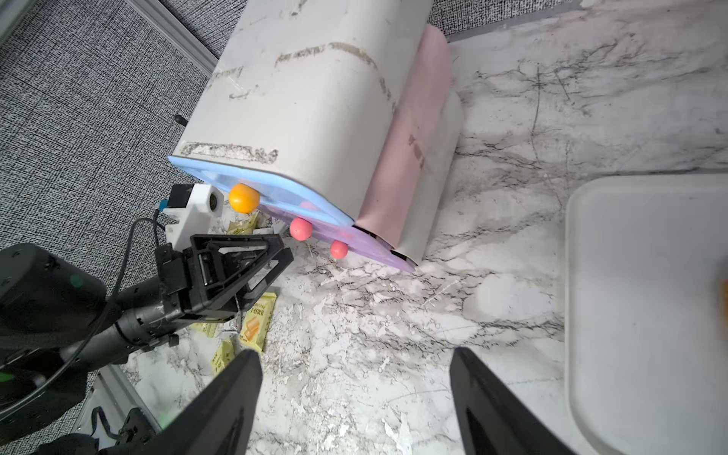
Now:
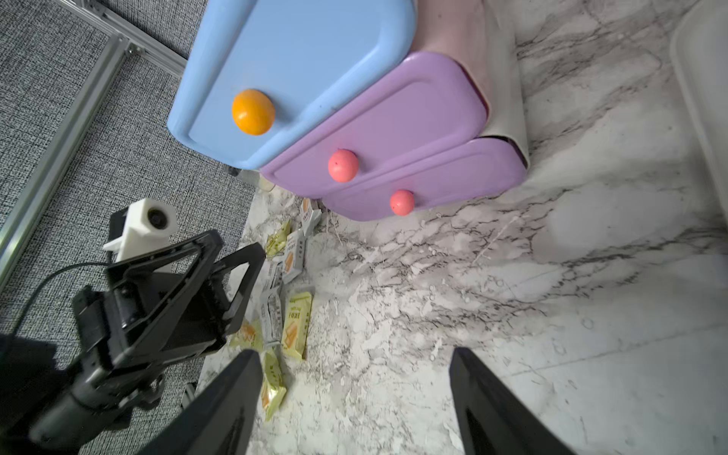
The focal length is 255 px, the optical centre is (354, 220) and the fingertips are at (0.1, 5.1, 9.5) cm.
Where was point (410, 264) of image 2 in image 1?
[373, 292]
